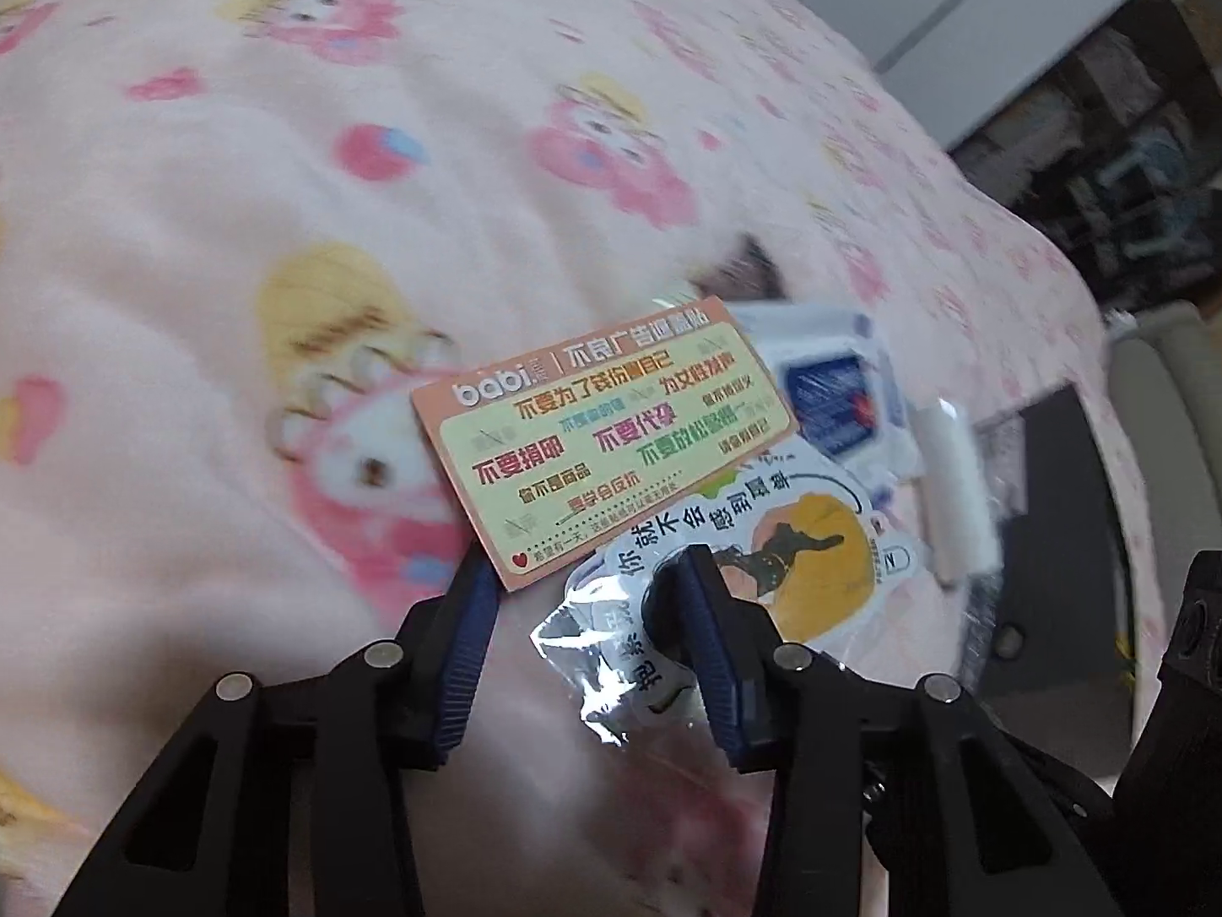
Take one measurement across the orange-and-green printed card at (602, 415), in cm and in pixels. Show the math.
True size ≈ 5.0 cm
Edges: (563, 342), (654, 512)
Apparent size = sqrt((654 - 563)^2 + (512 - 342)^2) = 193 px
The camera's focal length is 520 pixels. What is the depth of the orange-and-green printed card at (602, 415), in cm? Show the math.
Depth = focal length * true size / apparent size = 520 * 5.0 / 193 = 13.5 cm
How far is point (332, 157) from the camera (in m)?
0.136
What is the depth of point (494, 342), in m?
0.145
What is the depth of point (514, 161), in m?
0.176
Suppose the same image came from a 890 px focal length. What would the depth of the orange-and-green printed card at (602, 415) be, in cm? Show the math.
Depth = focal length * true size / apparent size = 890 * 5.0 / 193 = 23.1 cm
